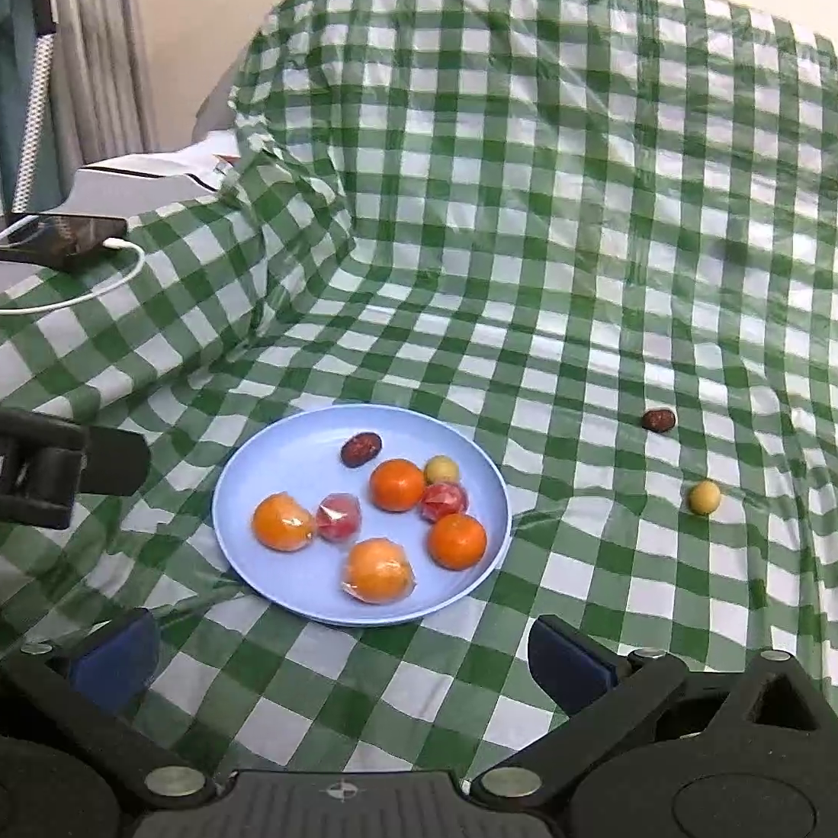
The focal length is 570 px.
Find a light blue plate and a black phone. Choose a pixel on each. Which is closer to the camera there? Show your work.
Light blue plate: pixel (292, 455), depth ~ 42.7 cm
Black phone: pixel (33, 238), depth ~ 38.7 cm
Depths: 38.7 < 42.7
Answer: black phone
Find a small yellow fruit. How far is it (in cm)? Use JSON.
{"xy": [707, 496], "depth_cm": 37.5}
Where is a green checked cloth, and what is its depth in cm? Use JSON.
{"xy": [524, 210], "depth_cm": 57.5}
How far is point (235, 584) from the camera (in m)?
0.35
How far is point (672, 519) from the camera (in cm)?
37.8
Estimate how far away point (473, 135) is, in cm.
56.4
